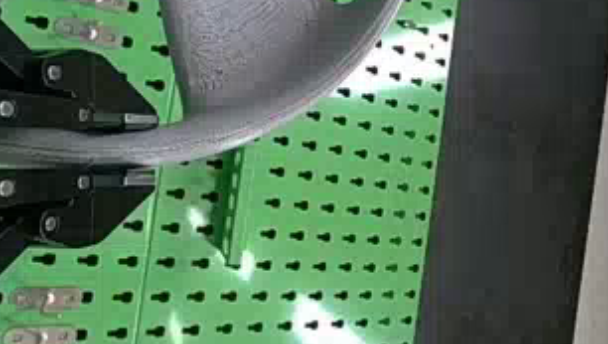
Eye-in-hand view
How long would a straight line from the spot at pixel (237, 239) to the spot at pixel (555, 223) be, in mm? I get 869 millimeters.
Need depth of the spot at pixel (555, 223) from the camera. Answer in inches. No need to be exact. 42 inches from the camera.
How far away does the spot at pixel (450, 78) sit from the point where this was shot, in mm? 894 millimeters.
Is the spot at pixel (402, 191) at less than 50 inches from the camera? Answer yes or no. Yes.
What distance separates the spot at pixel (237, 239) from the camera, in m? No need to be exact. Somewhere near 0.60 meters.
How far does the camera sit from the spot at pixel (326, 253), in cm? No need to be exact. Maybe 73 centimeters.
